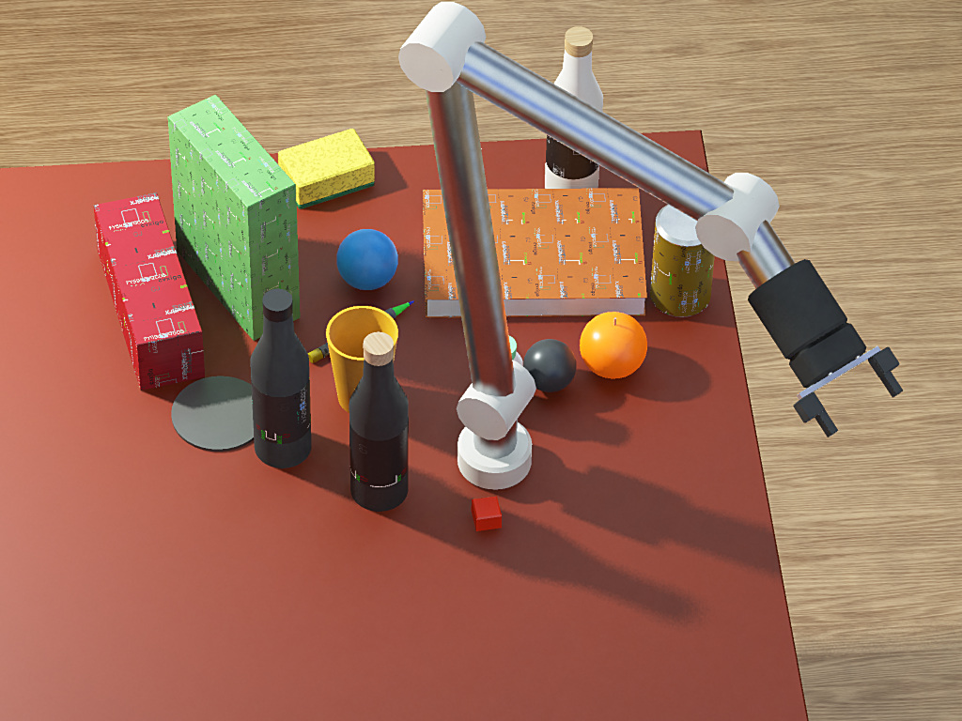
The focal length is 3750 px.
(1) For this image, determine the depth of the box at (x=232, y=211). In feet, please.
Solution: 12.8
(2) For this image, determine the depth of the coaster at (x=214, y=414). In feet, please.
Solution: 13.0
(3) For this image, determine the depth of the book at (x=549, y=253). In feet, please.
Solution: 13.4
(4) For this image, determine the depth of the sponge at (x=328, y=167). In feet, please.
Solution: 13.6
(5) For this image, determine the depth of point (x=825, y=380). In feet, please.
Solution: 11.7
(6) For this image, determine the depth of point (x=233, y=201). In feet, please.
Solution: 12.8
